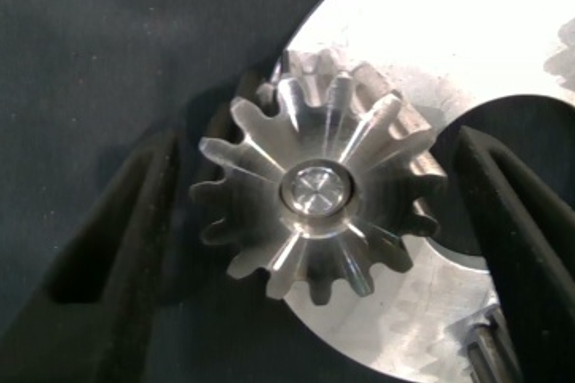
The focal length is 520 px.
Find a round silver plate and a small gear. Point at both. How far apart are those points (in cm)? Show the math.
Round silver plate: at (475, 10), depth ≈ 11.8 cm
Small gear: at (331, 167), depth ≈ 10.3 cm
Offset across the image ≈ 5.0 cm
Depth offset = 11.8 - 10.3 = 1.5 cm
Total distance = √(offset across the image² + depth offset²) = √(5.0² + 1.5²) = 5.2 cm
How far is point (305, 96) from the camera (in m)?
0.10
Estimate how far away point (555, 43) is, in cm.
11.9
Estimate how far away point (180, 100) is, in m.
0.14
